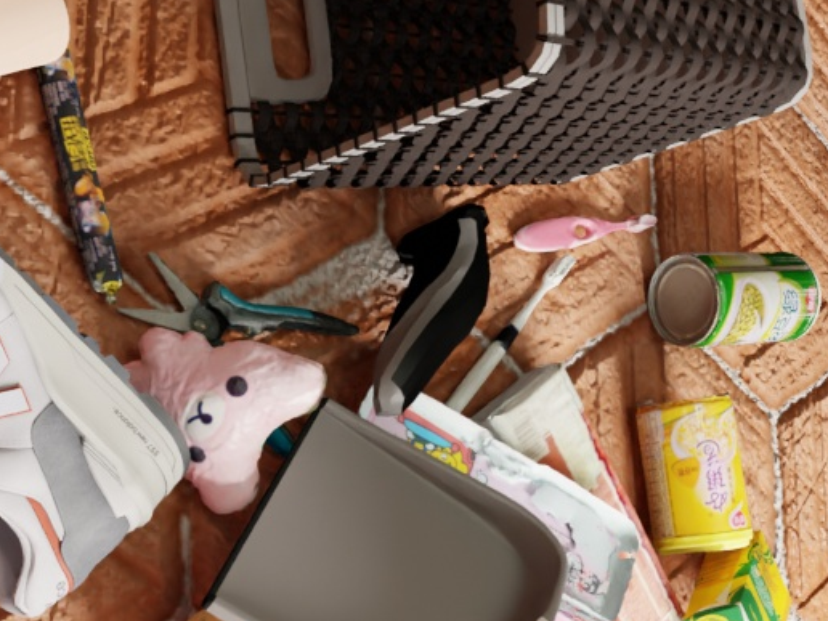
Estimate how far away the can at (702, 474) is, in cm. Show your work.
Edge pixels: (687, 400), (706, 552)
Physical span ≈ 10.4 cm
Span in pixels = sqrt((706 - 687)^2 + (552 - 400)^2) = 153 px
Focal length ≈ 1470 px
Depth = focal length * physical span / span in pixels = 1470 * 10.4 / 153 = 99.9 cm
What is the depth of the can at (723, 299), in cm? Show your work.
Edge pixels: (646, 301), (820, 296)
Physical span ≈ 12.6 cm
Span in pixels = sqrt((820 - 646)^2 + (301 - 296)^2) = 174 px
Depth = focal length * physical span / span in pixels = 1470 * 12.6 / 174 = 106.4 cm
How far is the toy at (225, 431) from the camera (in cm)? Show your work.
Edge pixels: (144, 330), (283, 425)
Physical span ≈ 8.7 cm
Span in pixels = sqrt((283 - 144)^2 + (425 - 330)^2) = 168 px
Depth = focal length * physical span / span in pixels = 1470 * 8.7 / 168 = 76.1 cm
